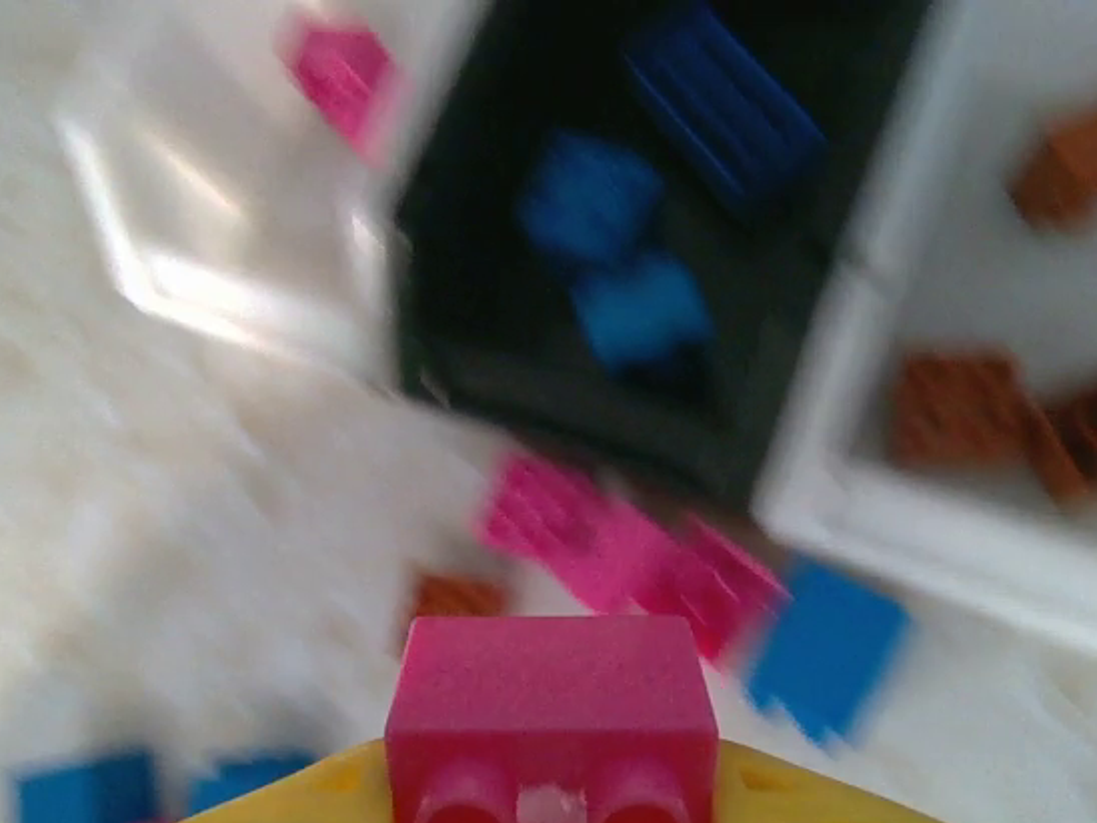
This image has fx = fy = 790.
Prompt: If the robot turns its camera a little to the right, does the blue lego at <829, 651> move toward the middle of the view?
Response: yes

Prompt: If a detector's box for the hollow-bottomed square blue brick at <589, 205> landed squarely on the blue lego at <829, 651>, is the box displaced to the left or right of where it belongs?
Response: right

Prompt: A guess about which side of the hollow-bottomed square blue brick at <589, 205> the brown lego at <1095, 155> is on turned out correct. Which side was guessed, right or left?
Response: right

